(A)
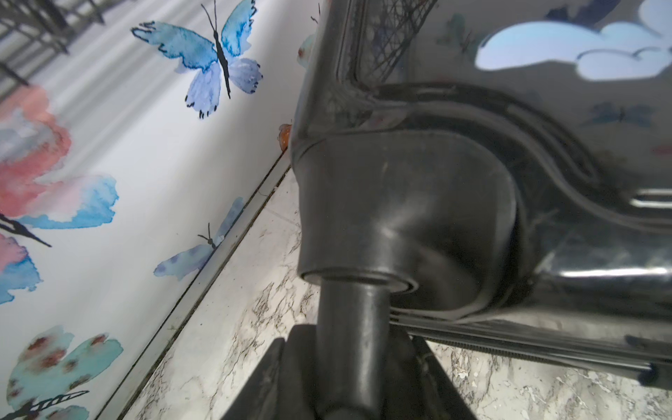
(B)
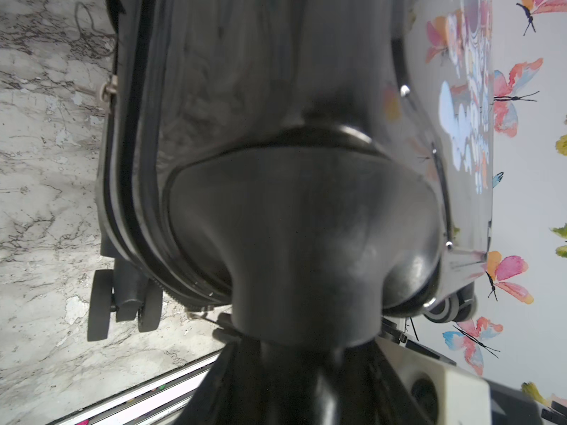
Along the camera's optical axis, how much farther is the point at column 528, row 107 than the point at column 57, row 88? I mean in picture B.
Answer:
about 0.307m
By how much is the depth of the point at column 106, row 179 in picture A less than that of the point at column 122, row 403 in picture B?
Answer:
0.133m
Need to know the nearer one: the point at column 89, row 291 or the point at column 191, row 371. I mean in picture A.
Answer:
the point at column 89, row 291
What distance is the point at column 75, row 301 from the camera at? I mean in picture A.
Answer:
about 0.211m
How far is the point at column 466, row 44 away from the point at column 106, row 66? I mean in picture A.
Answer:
about 0.239m
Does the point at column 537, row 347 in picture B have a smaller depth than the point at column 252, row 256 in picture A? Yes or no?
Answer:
no
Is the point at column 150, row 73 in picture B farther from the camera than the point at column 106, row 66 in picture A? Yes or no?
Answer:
no
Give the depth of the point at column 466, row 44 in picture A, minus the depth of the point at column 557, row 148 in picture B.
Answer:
-0.452m
